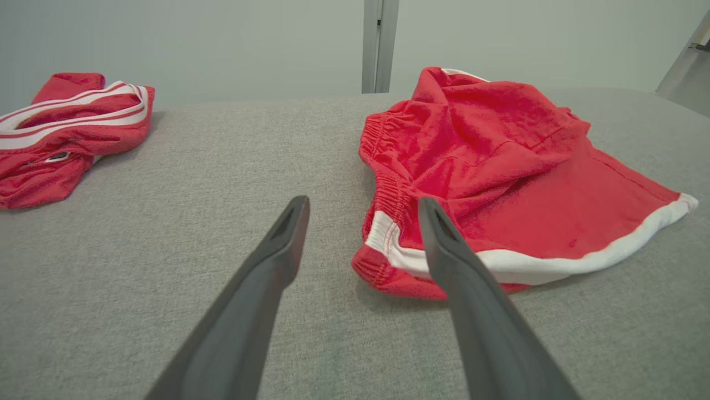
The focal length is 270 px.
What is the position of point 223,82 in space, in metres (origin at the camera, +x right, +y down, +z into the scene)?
(-0.308, -0.257, 0.633)

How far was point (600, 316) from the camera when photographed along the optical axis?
0.529 ft

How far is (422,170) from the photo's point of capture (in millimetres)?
224

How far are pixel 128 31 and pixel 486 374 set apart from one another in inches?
30.66

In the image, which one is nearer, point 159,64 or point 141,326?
point 141,326

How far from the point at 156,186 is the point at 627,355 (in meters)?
0.358

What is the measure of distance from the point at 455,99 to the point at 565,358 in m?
0.253

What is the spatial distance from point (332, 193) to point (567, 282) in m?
0.179

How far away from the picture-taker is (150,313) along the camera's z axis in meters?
0.155

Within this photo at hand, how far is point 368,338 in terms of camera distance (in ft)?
0.493

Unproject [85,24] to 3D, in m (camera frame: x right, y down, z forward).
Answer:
(-0.543, -0.336, 0.511)

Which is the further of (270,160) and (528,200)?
(270,160)

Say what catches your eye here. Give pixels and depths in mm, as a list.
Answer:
- garment (488, 171): 201 mm

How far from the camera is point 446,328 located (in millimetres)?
155

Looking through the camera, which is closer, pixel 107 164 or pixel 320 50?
pixel 107 164

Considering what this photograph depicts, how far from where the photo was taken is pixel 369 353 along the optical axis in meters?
0.145

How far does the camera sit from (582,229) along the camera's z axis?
0.201 meters

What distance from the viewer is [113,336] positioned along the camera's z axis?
0.478 feet
